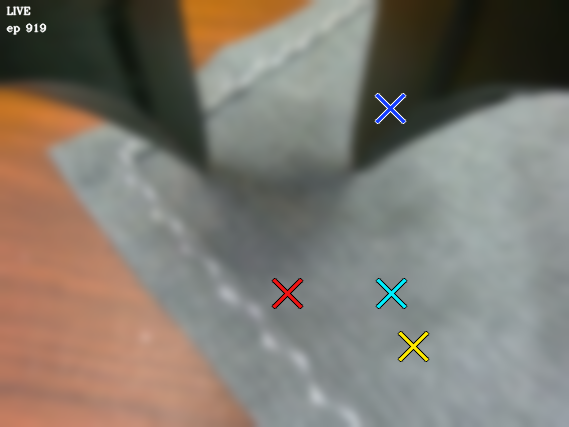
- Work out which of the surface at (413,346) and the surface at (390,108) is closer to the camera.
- Comparing the surface at (413,346) with the surface at (390,108), the nearer to the camera is the surface at (390,108).
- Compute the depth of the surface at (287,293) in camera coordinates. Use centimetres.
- The estimated depth of the surface at (287,293) from the camera is 13.5 cm.
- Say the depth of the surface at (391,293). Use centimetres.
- Looking through the camera, the surface at (391,293) is about 13.4 cm away.
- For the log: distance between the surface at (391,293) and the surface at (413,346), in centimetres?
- The direct distance between the surface at (391,293) and the surface at (413,346) works out to 2.0 cm.
